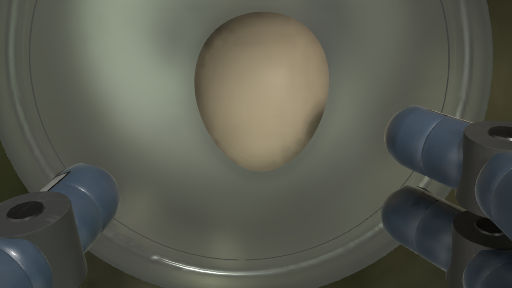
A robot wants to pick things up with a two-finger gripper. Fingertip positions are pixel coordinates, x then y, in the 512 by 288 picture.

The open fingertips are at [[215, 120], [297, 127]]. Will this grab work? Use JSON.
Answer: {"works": false, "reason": "too_narrow"}

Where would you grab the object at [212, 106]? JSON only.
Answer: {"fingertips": [[167, 99], [355, 88]]}

